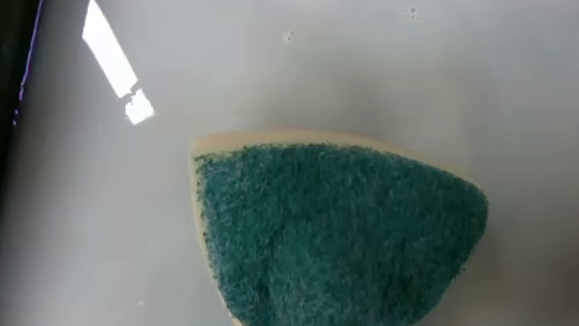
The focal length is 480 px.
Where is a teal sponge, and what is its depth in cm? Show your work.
Location: (344, 225)
Edges: (209, 263), (462, 263)
Apparent size = 462 - 209 = 253 px
Real size ≈ 5.3 cm
Distance from the camera = focal length * real size / apparent size = 480 * 5.3 / 253 = 10.1 cm
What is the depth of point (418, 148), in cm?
12.5
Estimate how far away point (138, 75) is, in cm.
11.8
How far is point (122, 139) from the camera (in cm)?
12.0
